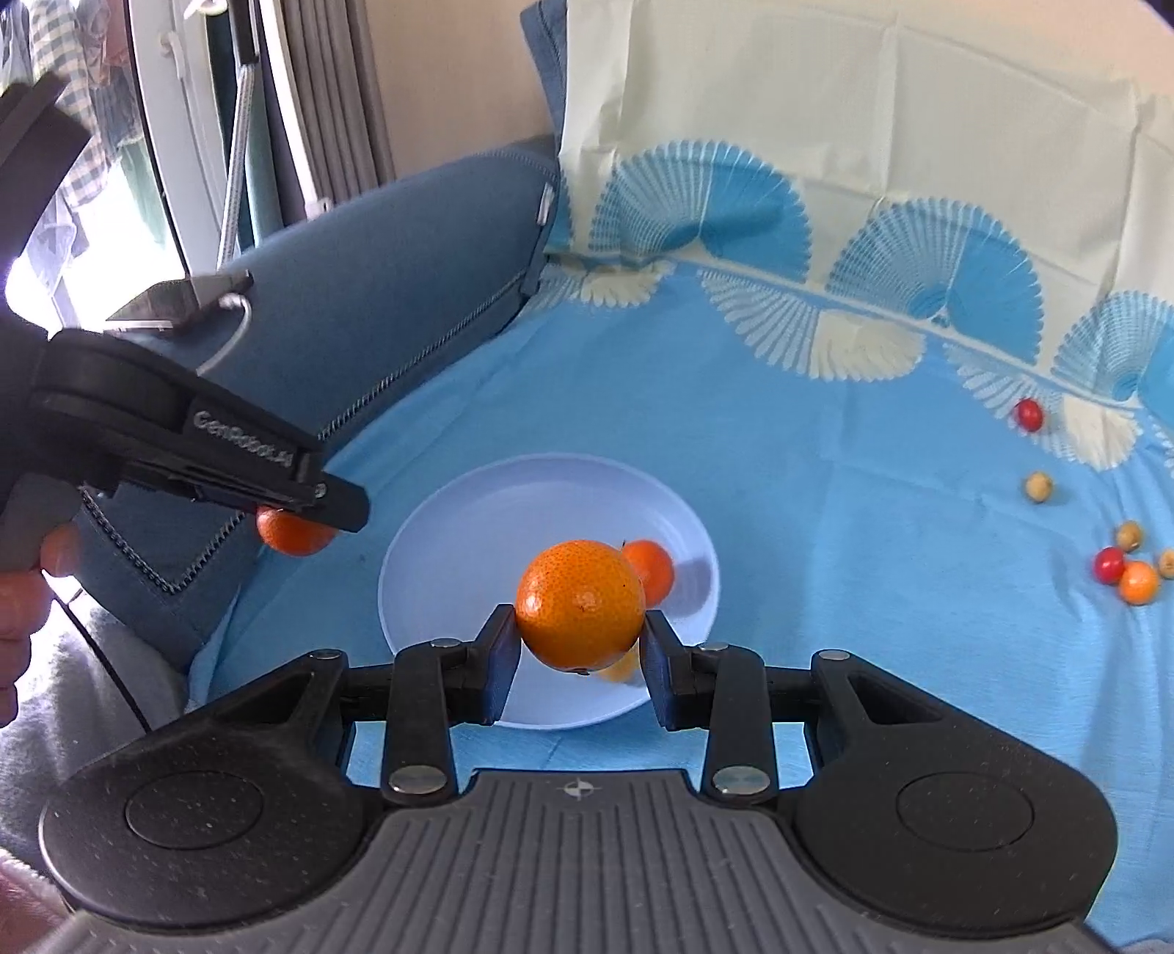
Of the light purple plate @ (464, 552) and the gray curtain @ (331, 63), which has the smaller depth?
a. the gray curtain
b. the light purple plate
b. the light purple plate

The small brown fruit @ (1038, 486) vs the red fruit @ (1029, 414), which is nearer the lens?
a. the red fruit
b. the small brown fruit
b. the small brown fruit

